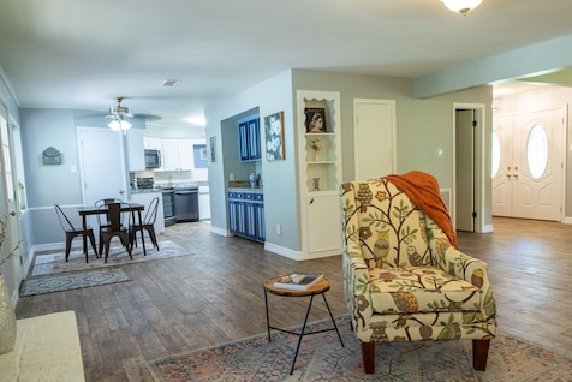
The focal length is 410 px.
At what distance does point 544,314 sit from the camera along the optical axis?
10.3 ft

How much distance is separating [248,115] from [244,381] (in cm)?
515

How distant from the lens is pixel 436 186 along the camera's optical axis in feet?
9.63

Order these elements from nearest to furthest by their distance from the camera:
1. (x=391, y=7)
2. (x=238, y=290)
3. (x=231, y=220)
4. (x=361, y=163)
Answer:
1. (x=391, y=7)
2. (x=238, y=290)
3. (x=361, y=163)
4. (x=231, y=220)

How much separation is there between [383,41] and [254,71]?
1593mm

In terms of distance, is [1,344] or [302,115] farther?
[302,115]

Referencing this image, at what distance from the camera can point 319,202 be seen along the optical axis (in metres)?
5.31

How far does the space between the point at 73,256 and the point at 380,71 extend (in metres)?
5.01

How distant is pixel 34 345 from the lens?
209 cm

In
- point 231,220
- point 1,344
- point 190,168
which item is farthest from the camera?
point 190,168

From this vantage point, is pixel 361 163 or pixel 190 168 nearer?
pixel 361 163

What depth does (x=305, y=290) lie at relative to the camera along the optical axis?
7.56 feet

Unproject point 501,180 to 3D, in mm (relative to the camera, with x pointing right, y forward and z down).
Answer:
(4273, 8604, -185)

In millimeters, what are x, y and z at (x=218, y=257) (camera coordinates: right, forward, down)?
(-935, 5514, 915)

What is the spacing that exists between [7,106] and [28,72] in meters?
0.53

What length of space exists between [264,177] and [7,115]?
3265mm

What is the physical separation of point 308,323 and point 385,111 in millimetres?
3776

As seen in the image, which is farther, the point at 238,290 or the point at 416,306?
the point at 238,290

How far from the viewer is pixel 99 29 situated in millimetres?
3268

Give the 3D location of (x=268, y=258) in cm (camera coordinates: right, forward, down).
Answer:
(-24, 535, 90)

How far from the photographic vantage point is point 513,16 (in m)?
3.72

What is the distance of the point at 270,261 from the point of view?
17.1 ft

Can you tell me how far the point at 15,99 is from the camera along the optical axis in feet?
18.2
